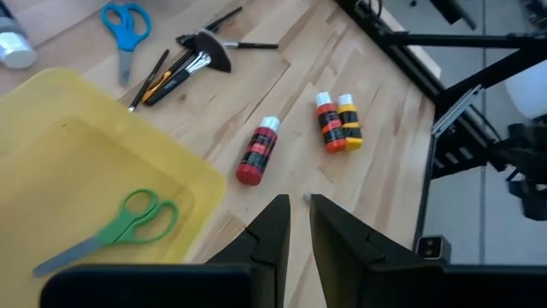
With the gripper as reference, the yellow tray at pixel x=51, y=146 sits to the left.
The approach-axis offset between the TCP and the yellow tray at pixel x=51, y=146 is 15.8cm.
